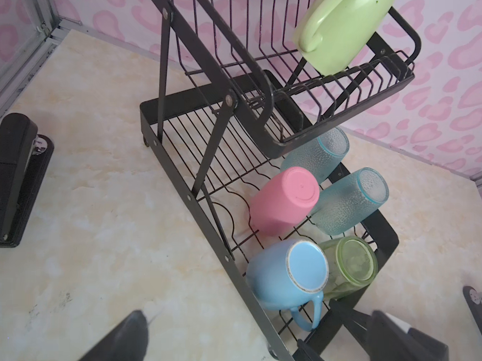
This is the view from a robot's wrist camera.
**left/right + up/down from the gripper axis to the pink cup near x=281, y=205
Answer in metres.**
right: 0.039 metres / down: 0.076 metres

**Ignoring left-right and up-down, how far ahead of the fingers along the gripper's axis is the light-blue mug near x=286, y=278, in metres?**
~0.134 metres

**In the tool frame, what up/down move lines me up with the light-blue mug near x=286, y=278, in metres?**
down: 0.116 metres

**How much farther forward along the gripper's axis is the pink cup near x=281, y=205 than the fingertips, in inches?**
~8.5 inches

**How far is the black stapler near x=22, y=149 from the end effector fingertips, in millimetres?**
~359 millimetres

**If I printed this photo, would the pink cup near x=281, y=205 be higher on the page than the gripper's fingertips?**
yes

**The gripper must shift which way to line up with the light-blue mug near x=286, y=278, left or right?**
right

